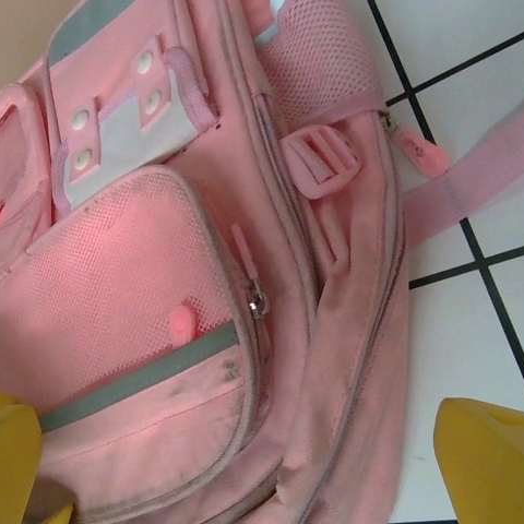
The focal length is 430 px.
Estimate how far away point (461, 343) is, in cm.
18.7
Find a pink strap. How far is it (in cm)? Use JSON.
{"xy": [487, 175], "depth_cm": 19.8}
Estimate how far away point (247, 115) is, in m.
0.212
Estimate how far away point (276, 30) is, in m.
0.231
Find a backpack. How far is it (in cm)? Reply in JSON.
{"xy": [127, 295], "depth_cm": 21.8}
